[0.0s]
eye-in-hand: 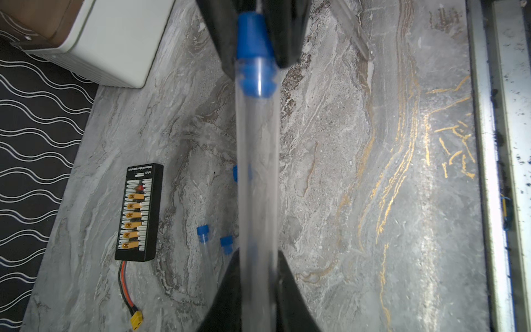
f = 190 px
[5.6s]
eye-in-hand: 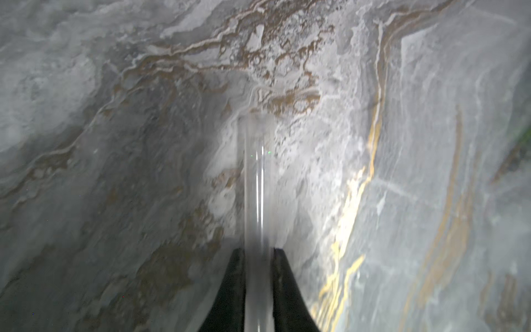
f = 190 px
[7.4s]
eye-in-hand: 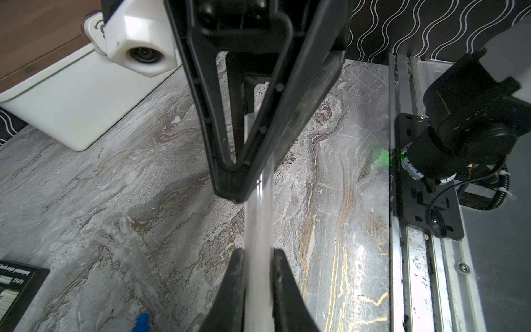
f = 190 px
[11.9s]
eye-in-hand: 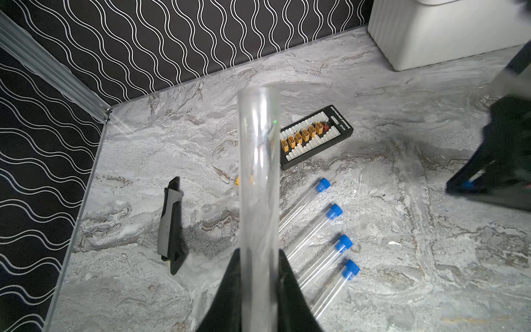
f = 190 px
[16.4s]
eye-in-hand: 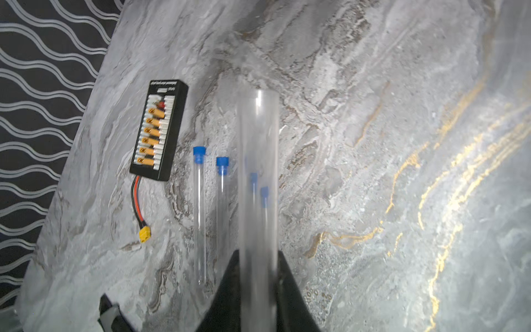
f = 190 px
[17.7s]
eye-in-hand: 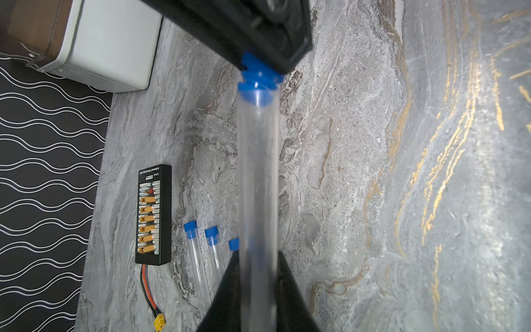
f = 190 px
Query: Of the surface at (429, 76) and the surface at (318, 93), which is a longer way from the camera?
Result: the surface at (318, 93)
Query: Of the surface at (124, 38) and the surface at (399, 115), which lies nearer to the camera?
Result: the surface at (399, 115)
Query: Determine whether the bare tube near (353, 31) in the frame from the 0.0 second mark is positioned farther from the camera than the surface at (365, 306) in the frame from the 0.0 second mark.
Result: yep
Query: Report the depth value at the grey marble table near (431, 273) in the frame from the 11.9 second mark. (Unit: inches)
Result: 9.1 in
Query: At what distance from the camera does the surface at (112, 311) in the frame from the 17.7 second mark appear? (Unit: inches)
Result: 13.7 in
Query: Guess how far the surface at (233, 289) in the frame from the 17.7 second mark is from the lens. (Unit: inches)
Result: 2.5 in
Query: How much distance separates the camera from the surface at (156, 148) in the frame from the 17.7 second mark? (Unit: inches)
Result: 13.6 in
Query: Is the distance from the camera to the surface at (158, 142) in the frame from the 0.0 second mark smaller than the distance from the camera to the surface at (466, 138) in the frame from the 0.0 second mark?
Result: nope
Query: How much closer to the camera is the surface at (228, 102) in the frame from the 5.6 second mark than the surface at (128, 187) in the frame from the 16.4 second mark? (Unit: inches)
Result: 8.1 in
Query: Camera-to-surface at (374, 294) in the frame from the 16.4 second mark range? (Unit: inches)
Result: 6.3 in
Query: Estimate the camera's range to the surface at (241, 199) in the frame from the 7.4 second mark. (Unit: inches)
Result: 3.5 in
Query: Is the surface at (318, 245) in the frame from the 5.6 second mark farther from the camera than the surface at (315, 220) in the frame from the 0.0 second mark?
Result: nope
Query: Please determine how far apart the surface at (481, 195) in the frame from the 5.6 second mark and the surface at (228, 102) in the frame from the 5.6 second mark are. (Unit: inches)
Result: 5.5 in
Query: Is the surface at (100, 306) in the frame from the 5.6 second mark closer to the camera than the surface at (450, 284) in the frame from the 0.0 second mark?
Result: yep
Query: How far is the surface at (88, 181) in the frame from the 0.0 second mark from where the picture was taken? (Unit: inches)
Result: 15.7 in
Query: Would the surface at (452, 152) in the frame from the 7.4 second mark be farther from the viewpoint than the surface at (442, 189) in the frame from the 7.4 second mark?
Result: nope
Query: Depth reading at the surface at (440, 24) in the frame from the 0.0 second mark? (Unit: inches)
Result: 8.6 in
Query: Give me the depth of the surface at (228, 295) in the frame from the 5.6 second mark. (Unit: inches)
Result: 2.6 in
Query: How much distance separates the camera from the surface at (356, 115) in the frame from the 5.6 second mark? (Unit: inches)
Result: 4.0 in
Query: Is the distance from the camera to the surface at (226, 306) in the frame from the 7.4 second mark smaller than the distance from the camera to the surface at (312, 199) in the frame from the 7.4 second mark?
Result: yep
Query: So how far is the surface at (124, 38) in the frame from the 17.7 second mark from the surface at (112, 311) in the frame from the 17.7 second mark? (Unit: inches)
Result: 18.6 in
